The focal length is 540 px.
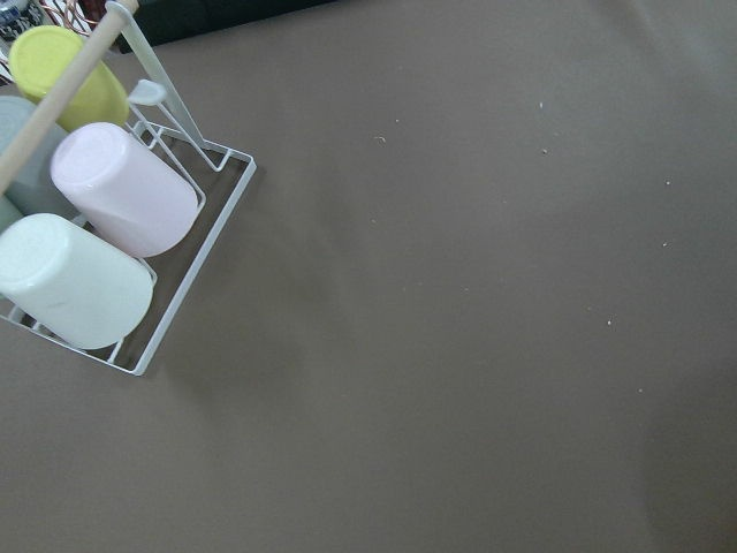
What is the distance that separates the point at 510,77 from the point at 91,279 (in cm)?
44.1

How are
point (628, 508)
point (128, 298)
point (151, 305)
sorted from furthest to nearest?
point (151, 305)
point (628, 508)
point (128, 298)

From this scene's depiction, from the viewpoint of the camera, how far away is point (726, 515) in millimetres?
409

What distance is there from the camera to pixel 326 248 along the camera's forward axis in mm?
498

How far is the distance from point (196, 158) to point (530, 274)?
0.342 m

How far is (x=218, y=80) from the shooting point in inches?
22.46

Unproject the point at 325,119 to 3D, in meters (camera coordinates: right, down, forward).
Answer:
(-0.045, -0.164, 0.548)

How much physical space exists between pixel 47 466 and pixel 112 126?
28.4 centimetres

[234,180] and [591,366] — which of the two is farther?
[234,180]

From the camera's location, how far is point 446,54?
570 mm

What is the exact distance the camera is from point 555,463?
42.6cm

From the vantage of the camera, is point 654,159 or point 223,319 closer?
point 223,319

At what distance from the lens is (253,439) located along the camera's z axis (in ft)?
1.448

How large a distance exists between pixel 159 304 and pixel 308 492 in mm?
211

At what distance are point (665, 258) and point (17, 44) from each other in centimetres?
54.8

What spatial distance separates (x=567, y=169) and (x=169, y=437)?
1.423 feet

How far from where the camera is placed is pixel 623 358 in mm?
452

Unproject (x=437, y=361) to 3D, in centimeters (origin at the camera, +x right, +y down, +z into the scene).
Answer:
(5.8, 7.0, 45.8)

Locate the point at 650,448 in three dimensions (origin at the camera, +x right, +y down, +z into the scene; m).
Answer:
(0.224, 0.135, 0.427)

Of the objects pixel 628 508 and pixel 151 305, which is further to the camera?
pixel 151 305

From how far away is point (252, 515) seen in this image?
421 mm

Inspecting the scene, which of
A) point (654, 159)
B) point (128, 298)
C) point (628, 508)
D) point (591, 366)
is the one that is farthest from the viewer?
point (654, 159)

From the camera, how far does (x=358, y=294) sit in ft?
1.577
